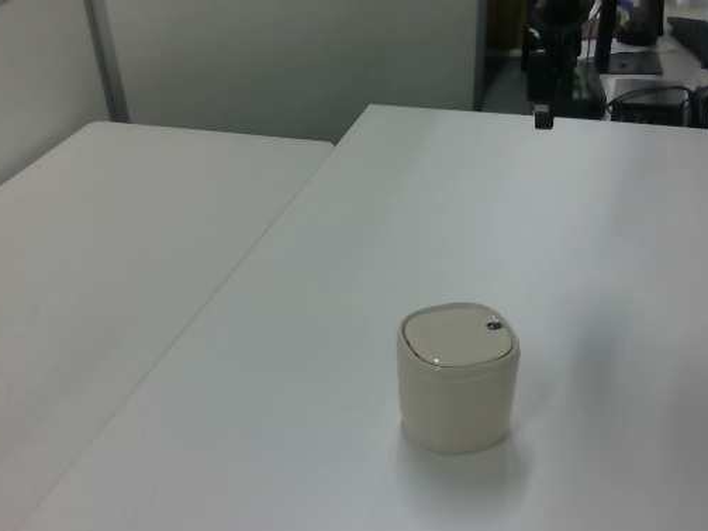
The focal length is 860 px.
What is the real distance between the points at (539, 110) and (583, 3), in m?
0.13
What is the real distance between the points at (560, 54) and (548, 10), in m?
0.06
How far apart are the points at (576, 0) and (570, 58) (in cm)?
10.6
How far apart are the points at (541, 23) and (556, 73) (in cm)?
6.2
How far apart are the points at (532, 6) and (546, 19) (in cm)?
2.2
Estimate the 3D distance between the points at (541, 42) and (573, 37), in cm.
5.5
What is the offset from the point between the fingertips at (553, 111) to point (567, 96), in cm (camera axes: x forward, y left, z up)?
2.5, -2.5, 2.7
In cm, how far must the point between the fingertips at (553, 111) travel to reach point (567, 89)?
4.6
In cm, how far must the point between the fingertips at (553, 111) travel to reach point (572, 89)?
4.7
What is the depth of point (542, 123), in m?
1.05
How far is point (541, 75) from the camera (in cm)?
99.5
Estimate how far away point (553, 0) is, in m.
0.97
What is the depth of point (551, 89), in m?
1.02
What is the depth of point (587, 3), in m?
0.99
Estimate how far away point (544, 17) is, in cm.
98.7
